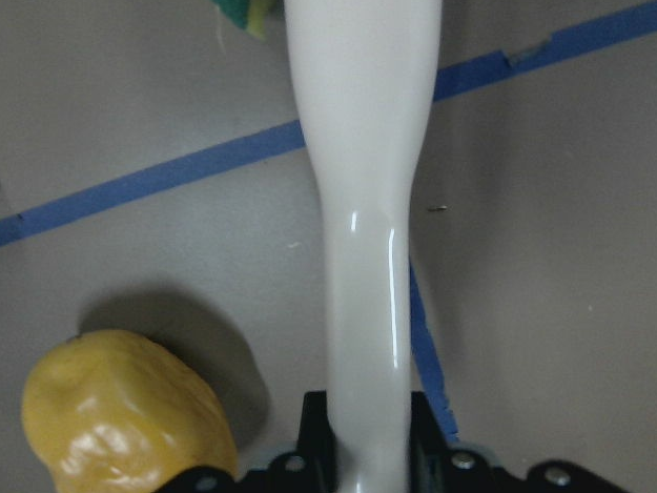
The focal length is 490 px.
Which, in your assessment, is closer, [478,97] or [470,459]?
[470,459]

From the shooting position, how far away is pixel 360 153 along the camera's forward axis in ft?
0.381

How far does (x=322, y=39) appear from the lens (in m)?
0.113

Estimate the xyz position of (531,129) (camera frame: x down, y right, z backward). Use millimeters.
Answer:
(-42, 73, -174)

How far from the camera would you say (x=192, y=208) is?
0.622 ft

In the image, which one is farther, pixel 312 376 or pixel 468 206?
pixel 312 376

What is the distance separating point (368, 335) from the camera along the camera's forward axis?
12.0 cm

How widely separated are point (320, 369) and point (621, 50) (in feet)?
0.548

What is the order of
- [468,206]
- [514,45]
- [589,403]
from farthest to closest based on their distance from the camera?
1. [589,403]
2. [468,206]
3. [514,45]

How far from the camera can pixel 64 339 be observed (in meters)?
0.213

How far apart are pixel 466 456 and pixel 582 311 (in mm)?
114

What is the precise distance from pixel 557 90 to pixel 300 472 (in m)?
0.149

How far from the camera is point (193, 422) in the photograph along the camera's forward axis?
0.599ft

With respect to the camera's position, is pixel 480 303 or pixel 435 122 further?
pixel 480 303

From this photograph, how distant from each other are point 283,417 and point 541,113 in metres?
0.167

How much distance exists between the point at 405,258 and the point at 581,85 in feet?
0.334

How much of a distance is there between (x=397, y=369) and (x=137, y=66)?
137mm

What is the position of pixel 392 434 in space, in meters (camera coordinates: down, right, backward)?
(0.048, 0.016, -0.123)

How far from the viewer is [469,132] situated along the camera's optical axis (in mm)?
175

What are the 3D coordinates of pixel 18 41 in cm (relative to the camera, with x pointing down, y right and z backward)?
(-7.2, -10.9, -17.0)

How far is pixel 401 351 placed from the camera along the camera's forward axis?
0.122 meters

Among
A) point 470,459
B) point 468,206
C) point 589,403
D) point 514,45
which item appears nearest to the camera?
point 470,459

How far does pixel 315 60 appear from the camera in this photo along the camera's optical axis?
4.52 inches
